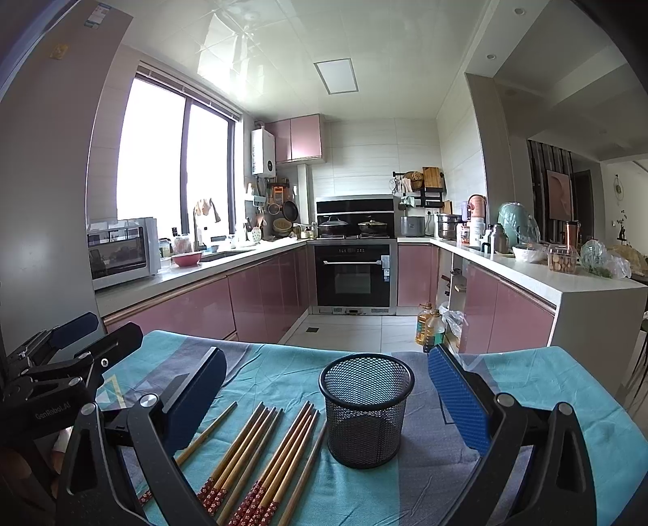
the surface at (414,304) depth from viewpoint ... 235 cm
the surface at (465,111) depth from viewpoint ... 142 cm
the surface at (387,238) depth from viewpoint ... 229 cm
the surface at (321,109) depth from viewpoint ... 224 cm
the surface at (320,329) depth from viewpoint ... 221 cm
